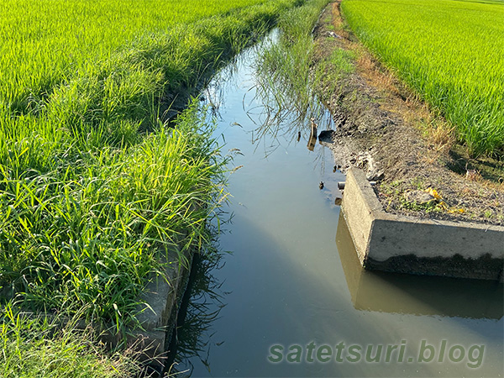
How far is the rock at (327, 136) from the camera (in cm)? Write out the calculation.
Opposite edges: (318, 136), (333, 136)
Actual size ~ 20.2 cm
Apparent size = 333 - 318 = 15 px
Focal length ~ 420 px
Depth = focal length * actual size / apparent size = 420 * 20.2 / 15 = 565.6 cm
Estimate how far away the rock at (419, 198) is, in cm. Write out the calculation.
Opposite edges: (404, 196), (435, 198)
Actual size ~ 22.2 cm
Apparent size = sqrt((435 - 404)**2 + (198 - 196)**2) = 31 px
Depth = focal length * actual size / apparent size = 420 * 22.2 / 31 = 300.8 cm
